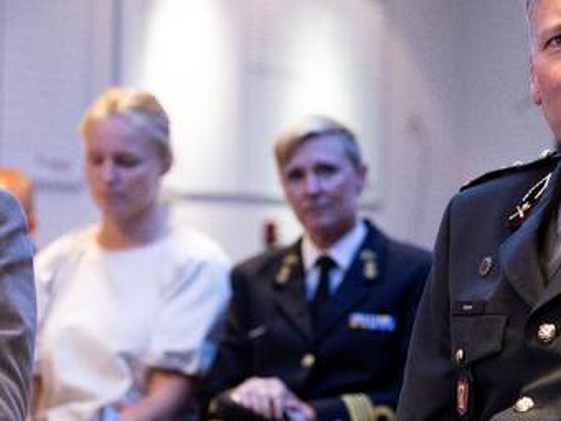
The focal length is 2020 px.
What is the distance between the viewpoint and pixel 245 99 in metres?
10.6

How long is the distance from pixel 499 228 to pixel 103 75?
267 inches

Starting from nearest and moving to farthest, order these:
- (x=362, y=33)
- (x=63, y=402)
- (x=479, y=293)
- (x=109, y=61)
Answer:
(x=479, y=293)
(x=63, y=402)
(x=109, y=61)
(x=362, y=33)

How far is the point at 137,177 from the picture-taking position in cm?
580

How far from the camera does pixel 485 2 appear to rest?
1226cm

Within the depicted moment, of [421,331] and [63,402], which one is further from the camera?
[63,402]

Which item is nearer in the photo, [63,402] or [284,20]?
[63,402]

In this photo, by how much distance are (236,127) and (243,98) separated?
0.56ft

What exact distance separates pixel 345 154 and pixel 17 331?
111 inches

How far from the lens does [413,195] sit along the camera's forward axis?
11.9m

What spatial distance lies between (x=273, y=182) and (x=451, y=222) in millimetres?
7736

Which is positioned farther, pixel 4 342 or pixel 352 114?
pixel 352 114

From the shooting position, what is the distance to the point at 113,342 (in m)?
5.64

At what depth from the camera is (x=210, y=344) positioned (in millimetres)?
5632

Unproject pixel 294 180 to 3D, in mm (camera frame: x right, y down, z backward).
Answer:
(39, -83, -5676)

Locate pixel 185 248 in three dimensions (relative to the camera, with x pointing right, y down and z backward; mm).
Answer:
(-273, 109, -5841)

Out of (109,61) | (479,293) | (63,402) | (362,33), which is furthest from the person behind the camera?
(362,33)

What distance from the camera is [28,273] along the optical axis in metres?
3.05

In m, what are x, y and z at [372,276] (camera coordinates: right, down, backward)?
(0.24, 0.17, -5.33)

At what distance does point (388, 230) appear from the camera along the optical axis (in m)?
11.6

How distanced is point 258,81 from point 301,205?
205 inches

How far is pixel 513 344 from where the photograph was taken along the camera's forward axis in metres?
2.81

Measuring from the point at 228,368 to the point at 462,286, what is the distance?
103 inches
